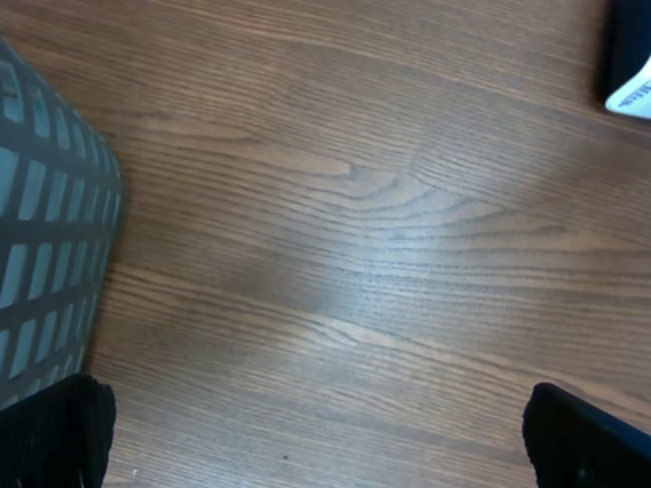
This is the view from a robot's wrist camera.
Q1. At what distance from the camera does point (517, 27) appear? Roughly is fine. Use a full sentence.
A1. From the viewpoint of this photo, point (517, 27) is 0.37 meters away.

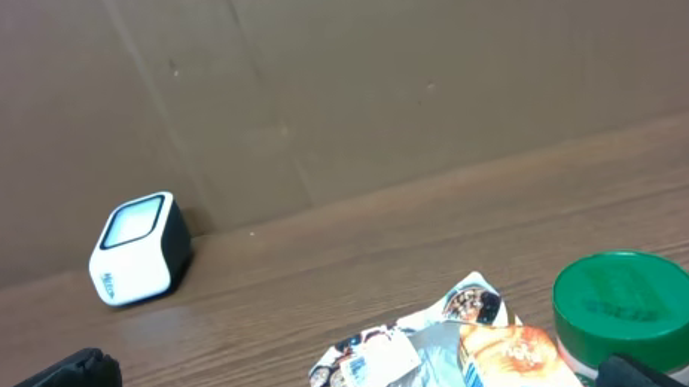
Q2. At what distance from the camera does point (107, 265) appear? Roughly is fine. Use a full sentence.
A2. From the viewpoint of this photo, point (107, 265) is 0.56 meters away.

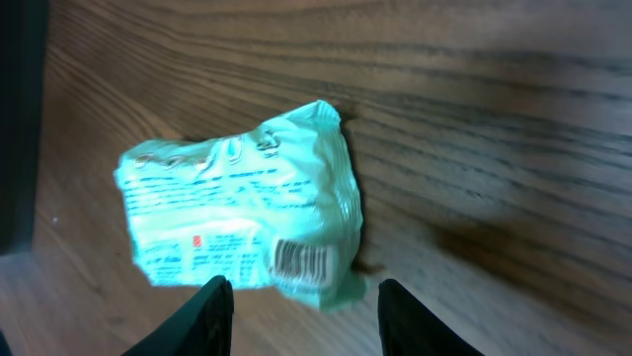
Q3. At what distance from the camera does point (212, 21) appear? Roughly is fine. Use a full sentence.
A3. From the viewpoint of this photo, point (212, 21) is 0.16 meters away.

